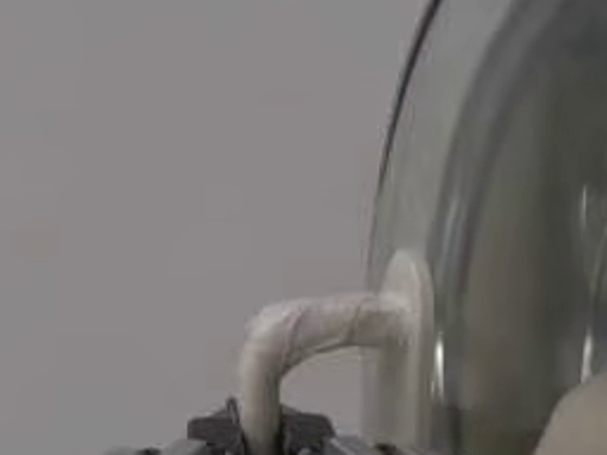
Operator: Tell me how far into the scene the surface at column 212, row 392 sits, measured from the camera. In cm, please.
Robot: 52.0 cm
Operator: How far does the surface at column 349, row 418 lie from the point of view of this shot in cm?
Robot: 54.5 cm
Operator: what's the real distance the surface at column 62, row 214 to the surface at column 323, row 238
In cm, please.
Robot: 18.0 cm
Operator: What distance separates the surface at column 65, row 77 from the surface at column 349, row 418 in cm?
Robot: 30.6 cm
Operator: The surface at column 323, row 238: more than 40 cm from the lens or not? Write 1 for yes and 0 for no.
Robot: 1
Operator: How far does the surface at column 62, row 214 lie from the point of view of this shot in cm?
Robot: 51.0 cm
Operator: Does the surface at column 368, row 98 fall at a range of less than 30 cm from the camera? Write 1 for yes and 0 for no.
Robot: 0
